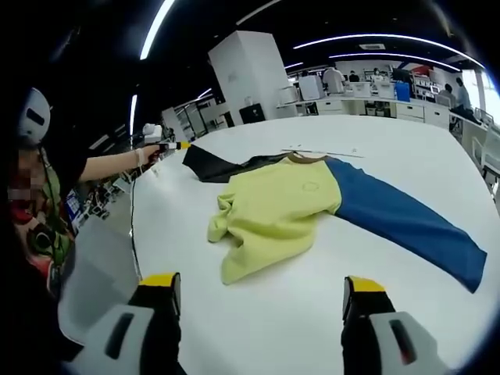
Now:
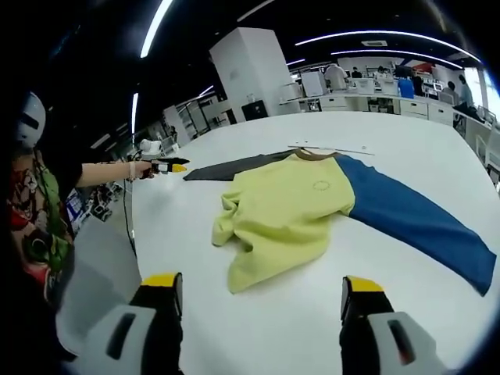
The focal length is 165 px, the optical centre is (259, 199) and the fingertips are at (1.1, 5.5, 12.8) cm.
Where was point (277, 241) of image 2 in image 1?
[267, 237]
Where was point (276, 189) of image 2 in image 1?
[268, 190]
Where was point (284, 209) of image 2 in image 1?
[274, 208]
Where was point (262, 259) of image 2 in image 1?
[252, 253]
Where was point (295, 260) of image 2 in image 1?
[283, 254]
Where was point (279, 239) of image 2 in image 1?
[268, 235]
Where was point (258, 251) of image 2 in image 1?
[249, 245]
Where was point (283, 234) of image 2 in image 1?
[272, 231]
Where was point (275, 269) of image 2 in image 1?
[264, 261]
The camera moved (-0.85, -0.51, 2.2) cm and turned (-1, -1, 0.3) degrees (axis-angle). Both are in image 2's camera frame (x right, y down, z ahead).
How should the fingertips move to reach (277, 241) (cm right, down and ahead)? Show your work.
Match in image 1: (267, 237)
Lens distortion: small
Corrected for the turn = (267, 237) rotated by (1, 1, -0.3) degrees = (270, 234)
Disparity in x = 270 - 277 = -7 px, too small to triangulate
Depth by eye ≈ 21.4 cm
Right of the camera ≈ 2.4 cm
Down from the camera ≈ 5.6 cm
From the fingertips = (right, down, depth) - fingertips = (2.4, 5.6, 21.4) - (1.1, 5.5, 12.8) = (1.3, 0.1, 8.6) cm
Is that point where the fingertips would close? no
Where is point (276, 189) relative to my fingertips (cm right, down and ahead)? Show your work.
Match in image 1: (268, 190)
Lens distortion: small
Corrected for the turn = (268, 190) rotated by (1, 1, -0.3) degrees = (271, 187)
Disparity in x = 271 - 276 = -5 px, too small to triangulate
Depth by eye ≈ 31.9 cm
Right of the camera = (x - centre x) · depth / focal length = (276 - 259) · 31.9 / 165 = 3.3 cm
Down from the camera = (y - centre y) · depth / focal length = (189 - 199) · 31.9 / 165 = -1.9 cm
From the fingertips = (right, down, depth) - fingertips = (3.3, -1.9, 31.9) - (1.1, 5.5, 12.8) = (2.2, -7.4, 19.1) cm
Is that point where the fingertips would close? no
